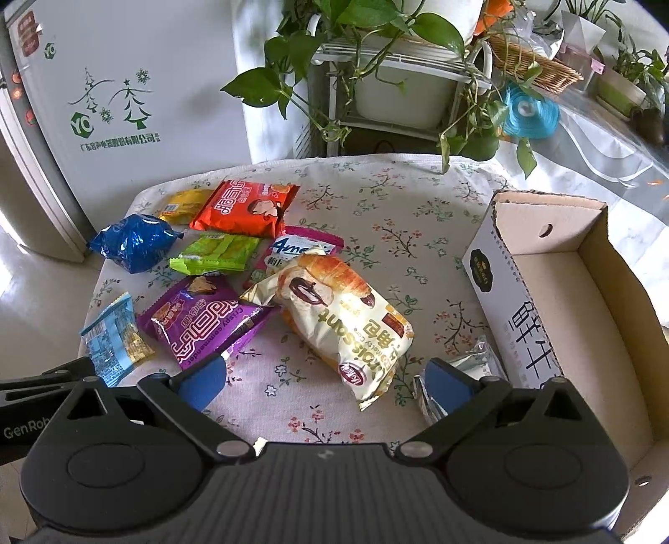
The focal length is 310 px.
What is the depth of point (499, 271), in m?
0.221
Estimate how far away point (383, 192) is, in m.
0.368
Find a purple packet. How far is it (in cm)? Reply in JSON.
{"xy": [200, 318], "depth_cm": 21.2}
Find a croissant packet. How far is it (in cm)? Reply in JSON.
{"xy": [333, 309], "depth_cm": 20.4}
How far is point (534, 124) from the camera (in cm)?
35.0
